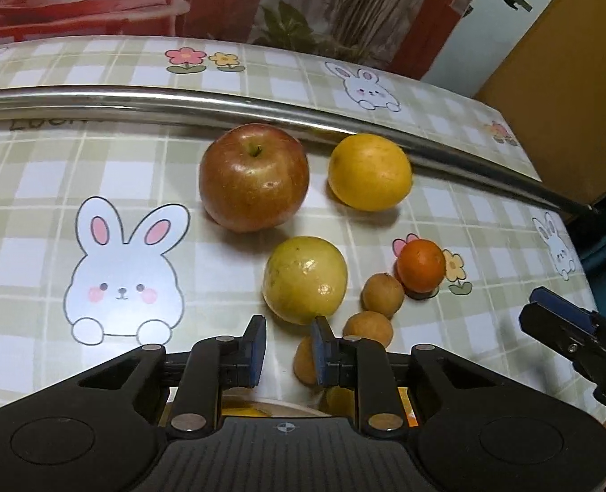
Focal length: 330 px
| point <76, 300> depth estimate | 15.4 cm |
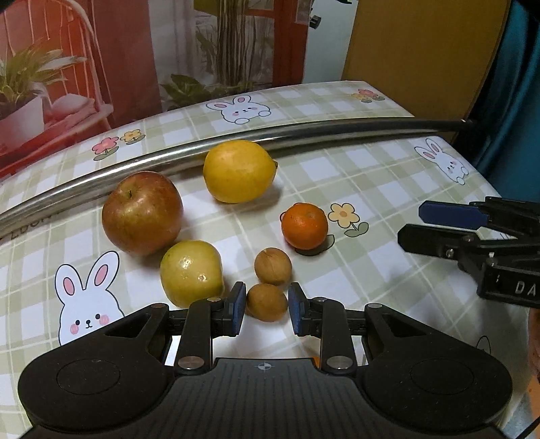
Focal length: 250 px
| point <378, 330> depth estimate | 7.6 cm |
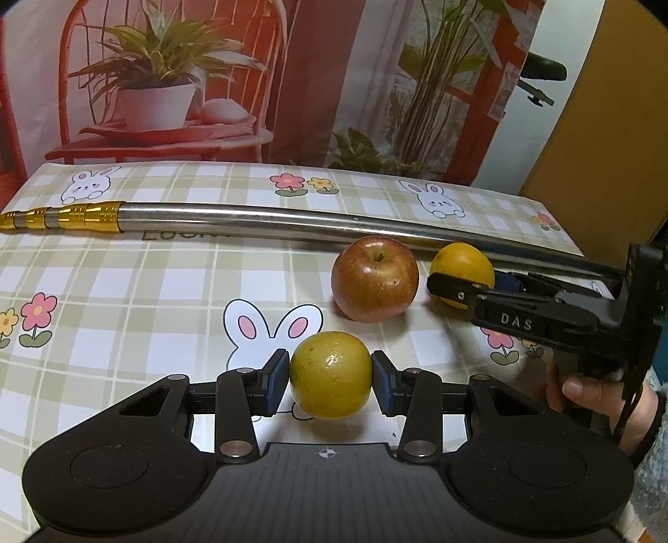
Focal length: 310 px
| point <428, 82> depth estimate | 49.2 cm |
